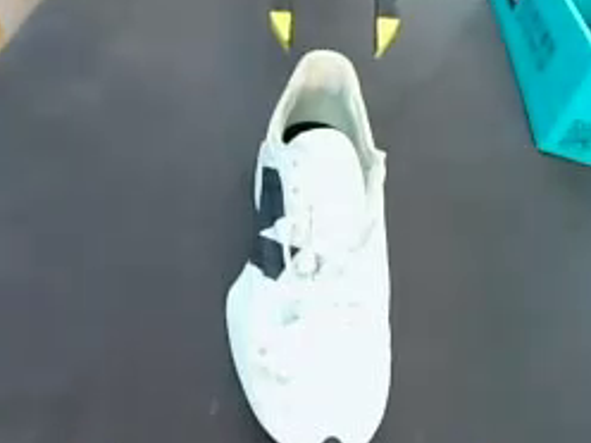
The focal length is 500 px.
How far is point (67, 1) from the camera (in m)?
0.55
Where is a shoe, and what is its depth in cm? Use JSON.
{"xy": [308, 306], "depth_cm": 30.3}
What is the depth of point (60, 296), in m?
0.36
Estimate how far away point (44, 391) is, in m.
0.33
